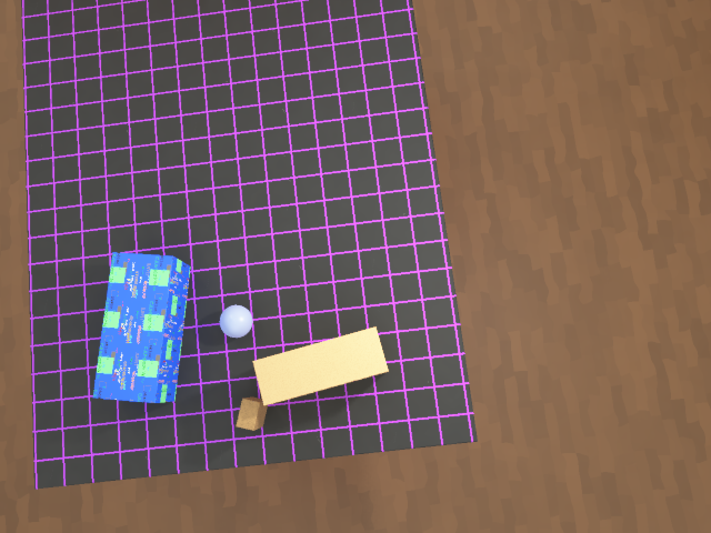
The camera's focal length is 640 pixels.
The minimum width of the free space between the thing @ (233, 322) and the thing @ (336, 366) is 57 millimeters.
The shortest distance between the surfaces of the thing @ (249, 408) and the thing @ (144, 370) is 133 millimeters.
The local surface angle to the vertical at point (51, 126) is 90 deg.
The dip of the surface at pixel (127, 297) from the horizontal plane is 0 deg.
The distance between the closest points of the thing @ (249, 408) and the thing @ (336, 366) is 10 millimeters.
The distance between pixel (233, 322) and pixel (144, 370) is 162 millimeters.
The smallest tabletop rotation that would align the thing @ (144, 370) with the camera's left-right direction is 86 deg.
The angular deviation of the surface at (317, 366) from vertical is 90 deg.
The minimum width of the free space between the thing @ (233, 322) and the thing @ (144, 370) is 72 millimeters.
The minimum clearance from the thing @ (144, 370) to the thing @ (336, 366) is 153 millimeters.
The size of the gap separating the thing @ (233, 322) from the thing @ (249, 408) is 104 millimeters.
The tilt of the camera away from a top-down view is 10 deg.
